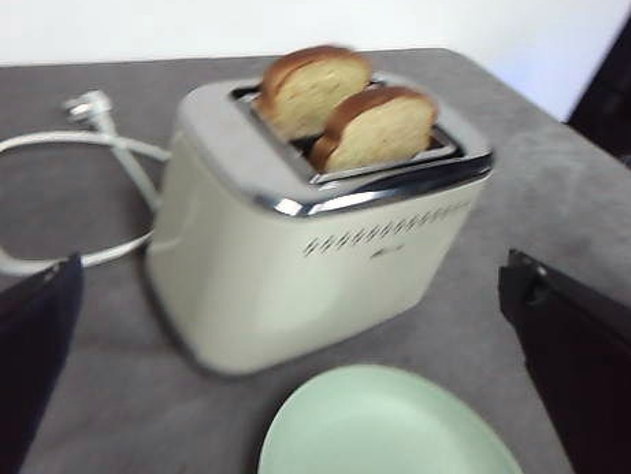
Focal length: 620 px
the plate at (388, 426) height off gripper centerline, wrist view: 29.0 cm down
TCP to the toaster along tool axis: 23.8 cm
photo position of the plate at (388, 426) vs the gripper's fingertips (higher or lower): lower
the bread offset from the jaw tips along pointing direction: 30.0 cm
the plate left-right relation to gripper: right
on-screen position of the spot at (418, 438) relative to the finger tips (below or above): below
